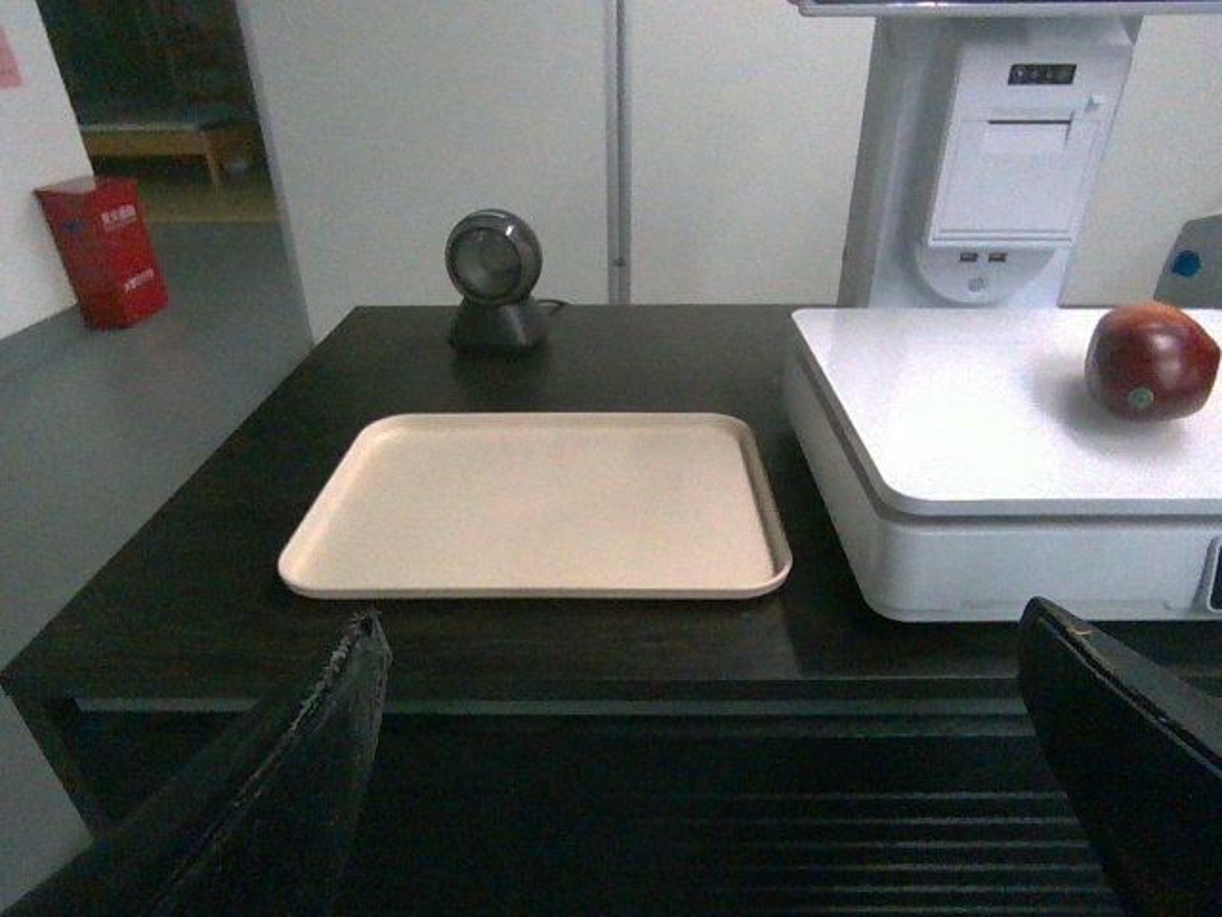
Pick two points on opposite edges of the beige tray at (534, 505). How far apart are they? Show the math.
Real size ≈ 29.9 cm
Endpoints: (314, 505), (774, 505)
Size in pixels = 774 - 314 = 460 px
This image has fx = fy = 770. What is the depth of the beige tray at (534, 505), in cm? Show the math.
Depth = focal length · real size / size in pixels = 770 · 29.9 / 460 = 50.0 cm
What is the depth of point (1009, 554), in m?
0.373
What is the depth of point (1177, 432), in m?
0.419
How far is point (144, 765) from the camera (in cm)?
41.3
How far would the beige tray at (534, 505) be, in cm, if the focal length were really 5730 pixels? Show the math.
Depth = focal length · real size / size in pixels = 5730 · 29.9 / 460 = 372.4 cm
